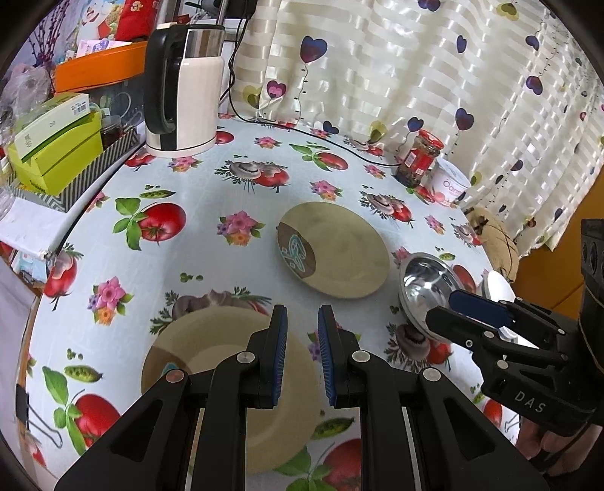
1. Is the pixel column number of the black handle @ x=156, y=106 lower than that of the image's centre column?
Yes
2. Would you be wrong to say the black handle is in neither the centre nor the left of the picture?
Yes
